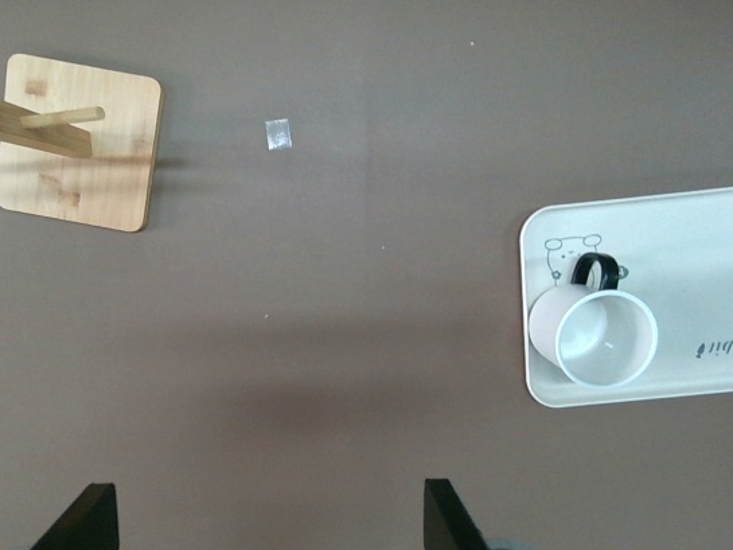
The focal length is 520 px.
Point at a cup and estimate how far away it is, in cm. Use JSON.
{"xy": [596, 334], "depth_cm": 54.6}
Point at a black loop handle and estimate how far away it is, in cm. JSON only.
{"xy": [608, 280], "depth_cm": 47.7}
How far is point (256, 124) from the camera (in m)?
0.533
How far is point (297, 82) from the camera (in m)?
0.526
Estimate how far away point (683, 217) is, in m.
0.535
